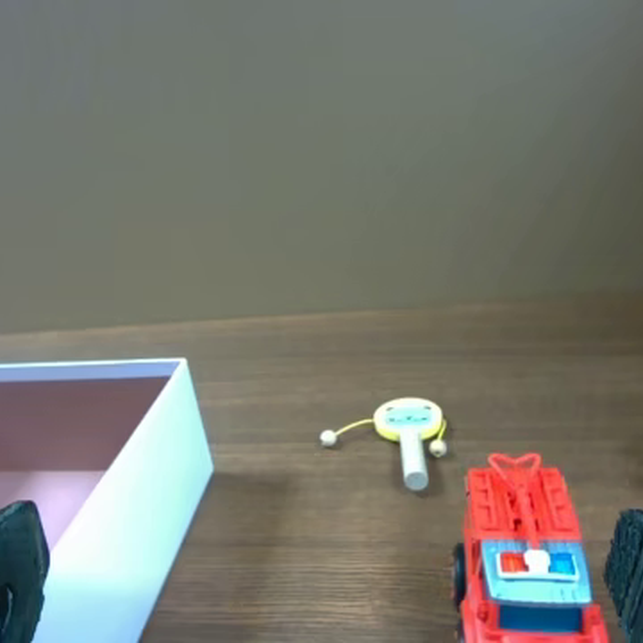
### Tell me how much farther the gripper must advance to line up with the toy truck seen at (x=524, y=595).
0.082 m

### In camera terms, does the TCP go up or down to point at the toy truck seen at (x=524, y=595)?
down

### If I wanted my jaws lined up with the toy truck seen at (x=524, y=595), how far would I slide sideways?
right 0.069 m

